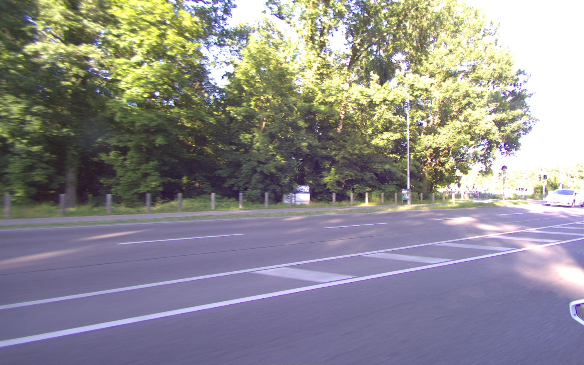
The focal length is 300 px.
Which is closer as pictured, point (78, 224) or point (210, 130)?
point (78, 224)

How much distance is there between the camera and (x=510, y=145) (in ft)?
93.6

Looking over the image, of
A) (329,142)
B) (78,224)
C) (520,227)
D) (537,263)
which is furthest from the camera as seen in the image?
(329,142)

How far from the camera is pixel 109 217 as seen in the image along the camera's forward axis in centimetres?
1084

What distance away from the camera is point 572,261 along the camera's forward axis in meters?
6.12

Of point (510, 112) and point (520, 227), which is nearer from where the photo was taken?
point (520, 227)

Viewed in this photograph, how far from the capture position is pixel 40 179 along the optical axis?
47.3 ft

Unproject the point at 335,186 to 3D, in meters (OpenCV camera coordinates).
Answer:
(3.11, 0.14, 22.67)

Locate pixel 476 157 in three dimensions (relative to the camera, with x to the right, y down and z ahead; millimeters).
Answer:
(18522, -2696, 30367)

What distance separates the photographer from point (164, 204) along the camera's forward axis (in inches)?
630

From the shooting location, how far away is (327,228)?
9228mm

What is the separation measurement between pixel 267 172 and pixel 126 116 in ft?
28.5

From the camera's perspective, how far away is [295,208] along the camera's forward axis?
15709 mm

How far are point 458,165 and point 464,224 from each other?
738 inches

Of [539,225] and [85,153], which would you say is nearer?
[539,225]

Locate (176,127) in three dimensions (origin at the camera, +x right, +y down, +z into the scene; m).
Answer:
(-6.47, -3.00, 16.45)

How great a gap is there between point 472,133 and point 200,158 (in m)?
21.4

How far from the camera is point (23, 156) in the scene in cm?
1371

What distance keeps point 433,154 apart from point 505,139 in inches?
243

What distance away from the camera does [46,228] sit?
811cm

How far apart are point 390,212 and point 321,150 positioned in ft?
31.2

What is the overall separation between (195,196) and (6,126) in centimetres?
925

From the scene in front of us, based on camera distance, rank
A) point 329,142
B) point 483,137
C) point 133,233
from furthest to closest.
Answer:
1. point 483,137
2. point 329,142
3. point 133,233
